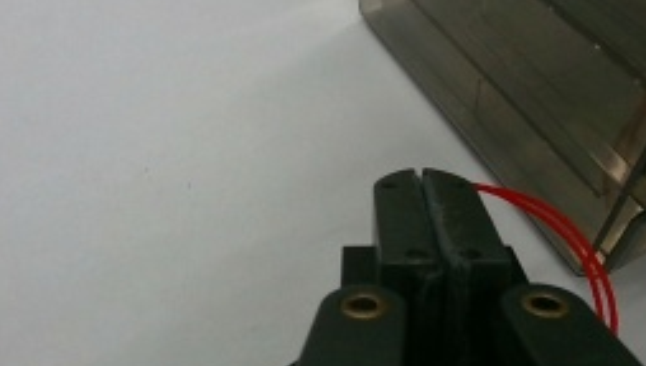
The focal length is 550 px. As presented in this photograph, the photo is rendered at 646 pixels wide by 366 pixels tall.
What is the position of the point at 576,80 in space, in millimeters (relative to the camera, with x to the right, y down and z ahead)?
(54, -22, 113)

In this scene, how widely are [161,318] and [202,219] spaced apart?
0.032m

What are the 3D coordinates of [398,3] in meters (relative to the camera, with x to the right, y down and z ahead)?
(0.025, -0.059, 0.181)

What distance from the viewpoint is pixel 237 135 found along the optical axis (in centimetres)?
19.4

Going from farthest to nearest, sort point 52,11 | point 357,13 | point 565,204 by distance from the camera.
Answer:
point 52,11
point 357,13
point 565,204

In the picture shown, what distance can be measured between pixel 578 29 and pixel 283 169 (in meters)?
0.103

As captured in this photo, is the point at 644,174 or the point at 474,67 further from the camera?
the point at 474,67

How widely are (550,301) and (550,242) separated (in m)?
0.091

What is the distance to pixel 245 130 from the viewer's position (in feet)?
0.639

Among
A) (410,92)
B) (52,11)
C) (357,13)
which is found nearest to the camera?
(410,92)

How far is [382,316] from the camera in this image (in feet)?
0.223

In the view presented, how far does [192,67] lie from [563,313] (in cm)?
18.2

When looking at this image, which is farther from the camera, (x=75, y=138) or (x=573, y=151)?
(x=75, y=138)

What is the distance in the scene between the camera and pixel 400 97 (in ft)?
0.642

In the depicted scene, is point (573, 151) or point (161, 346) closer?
point (573, 151)

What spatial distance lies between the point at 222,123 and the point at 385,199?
115mm

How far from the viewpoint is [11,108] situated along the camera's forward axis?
0.215 metres

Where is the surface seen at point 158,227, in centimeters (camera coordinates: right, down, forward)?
(-5.0, 1.4, 17.5)

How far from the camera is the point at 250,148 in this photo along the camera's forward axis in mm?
190

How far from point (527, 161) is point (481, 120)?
21 mm

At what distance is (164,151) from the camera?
194 millimetres

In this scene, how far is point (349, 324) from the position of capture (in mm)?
67

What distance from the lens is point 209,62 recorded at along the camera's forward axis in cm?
21.9
